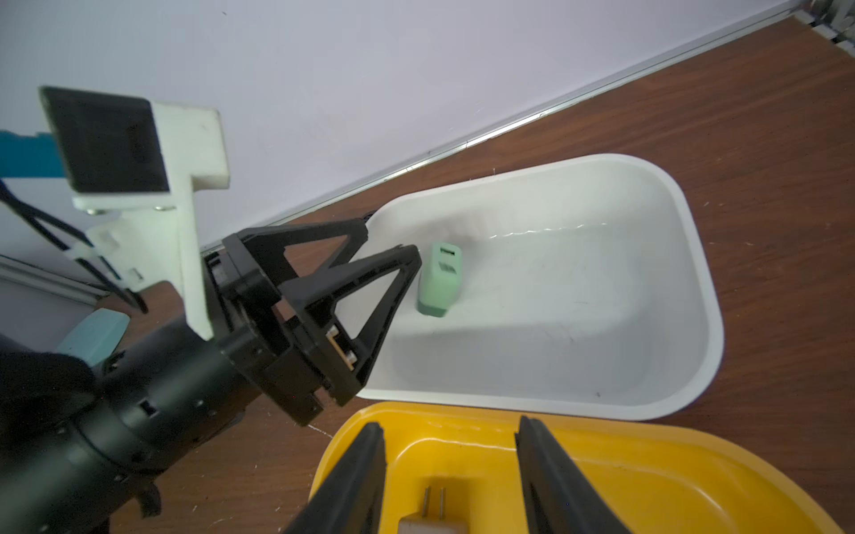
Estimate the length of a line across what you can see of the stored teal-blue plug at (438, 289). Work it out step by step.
Physical size ≈ 6.0 cm
Endpoints: (433, 315), (448, 243)
Apparent size = √((448 − 433)² + (315 − 243)²) = 74 px
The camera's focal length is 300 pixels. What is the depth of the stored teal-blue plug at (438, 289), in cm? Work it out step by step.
Depth = focal length × physical size / apparent size = 300 × 6.0 / 74 = 24.3 cm
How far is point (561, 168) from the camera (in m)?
0.222
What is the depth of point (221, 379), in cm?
14.6
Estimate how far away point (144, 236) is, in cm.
12.0
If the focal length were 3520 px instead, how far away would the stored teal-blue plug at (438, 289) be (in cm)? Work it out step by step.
Depth = focal length × physical size / apparent size = 3520 × 6.0 / 74 = 285.4 cm
